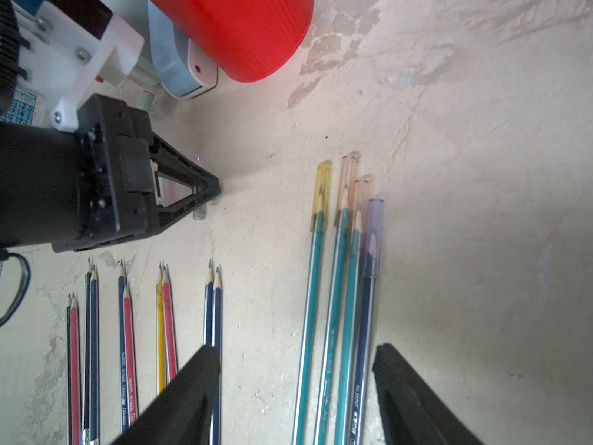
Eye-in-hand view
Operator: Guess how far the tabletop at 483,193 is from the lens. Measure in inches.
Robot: 5.7 inches
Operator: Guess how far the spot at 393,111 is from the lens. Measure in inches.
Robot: 6.9 inches
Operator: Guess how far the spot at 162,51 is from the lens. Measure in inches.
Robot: 8.9 inches
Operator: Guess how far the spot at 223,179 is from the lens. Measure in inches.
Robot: 9.3 inches
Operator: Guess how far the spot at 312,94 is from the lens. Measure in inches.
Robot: 8.2 inches
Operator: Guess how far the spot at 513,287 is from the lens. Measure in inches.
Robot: 5.2 inches
